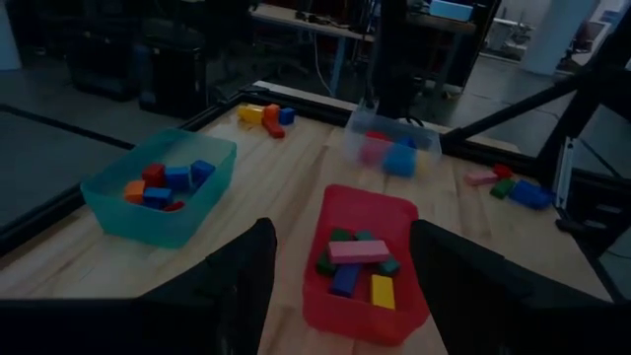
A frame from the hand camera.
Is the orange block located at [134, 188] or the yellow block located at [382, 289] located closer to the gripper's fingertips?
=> The yellow block
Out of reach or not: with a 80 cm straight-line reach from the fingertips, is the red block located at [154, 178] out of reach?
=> No
